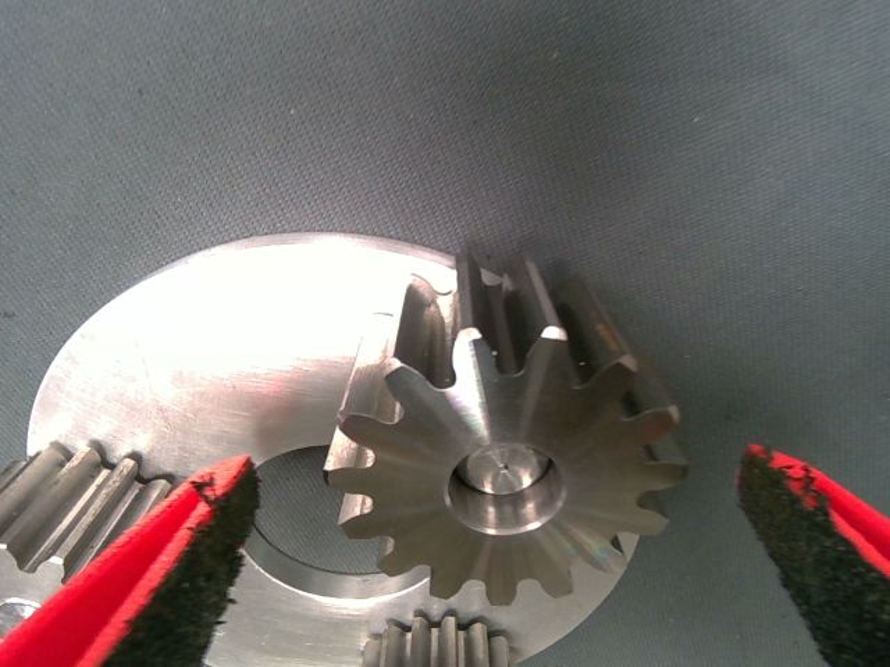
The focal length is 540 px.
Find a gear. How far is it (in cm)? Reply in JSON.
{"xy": [511, 473], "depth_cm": 8.2}
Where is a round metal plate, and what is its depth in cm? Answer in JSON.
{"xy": [224, 357], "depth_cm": 10.0}
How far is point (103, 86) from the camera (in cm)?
8.5
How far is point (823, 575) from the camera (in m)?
0.074
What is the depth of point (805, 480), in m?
0.081
